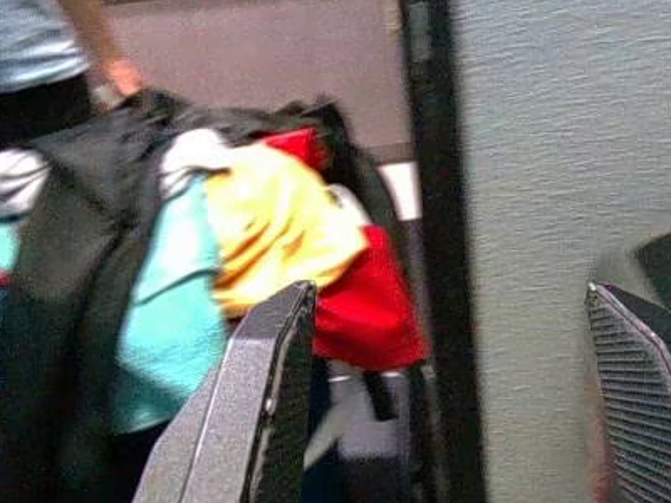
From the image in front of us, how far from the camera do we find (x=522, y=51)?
45.7cm

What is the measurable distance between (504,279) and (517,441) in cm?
15.1

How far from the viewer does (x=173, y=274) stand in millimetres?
516

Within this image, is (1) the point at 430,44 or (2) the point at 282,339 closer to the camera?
(2) the point at 282,339

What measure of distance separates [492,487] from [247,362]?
0.562m

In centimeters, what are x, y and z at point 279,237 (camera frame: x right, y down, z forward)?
(-4.4, -1.2, 55.0)

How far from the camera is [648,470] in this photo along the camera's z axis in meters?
0.086

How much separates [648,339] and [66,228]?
0.488 m

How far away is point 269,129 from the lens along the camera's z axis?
637 millimetres

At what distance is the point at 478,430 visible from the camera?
576 mm

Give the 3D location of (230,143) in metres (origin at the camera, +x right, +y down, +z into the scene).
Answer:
(-0.089, -0.094, 0.592)

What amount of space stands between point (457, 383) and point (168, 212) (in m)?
0.269

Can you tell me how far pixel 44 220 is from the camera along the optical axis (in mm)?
516

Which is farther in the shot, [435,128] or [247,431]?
[435,128]

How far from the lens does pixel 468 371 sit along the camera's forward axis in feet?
1.827

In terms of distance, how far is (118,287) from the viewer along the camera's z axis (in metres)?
0.504

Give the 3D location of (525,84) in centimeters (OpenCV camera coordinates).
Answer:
(13.6, -11.9, 46.8)

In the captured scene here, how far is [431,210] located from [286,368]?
0.431m

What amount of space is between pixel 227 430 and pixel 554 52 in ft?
1.442

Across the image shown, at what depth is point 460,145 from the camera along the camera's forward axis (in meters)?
0.488

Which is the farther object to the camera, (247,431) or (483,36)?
(483,36)
